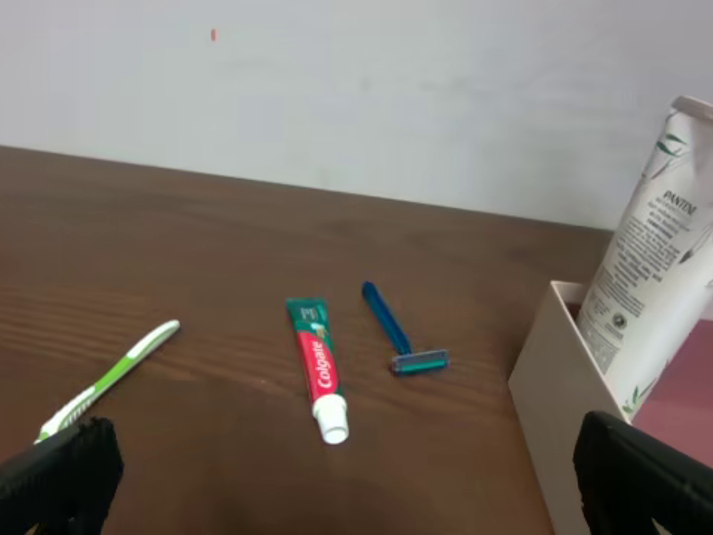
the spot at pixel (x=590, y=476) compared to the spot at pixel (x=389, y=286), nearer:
The spot at pixel (x=590, y=476)
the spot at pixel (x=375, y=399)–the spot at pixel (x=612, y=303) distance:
6 in
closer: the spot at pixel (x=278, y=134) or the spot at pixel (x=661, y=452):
The spot at pixel (x=661, y=452)
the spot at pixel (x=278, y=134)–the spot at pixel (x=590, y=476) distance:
22 in
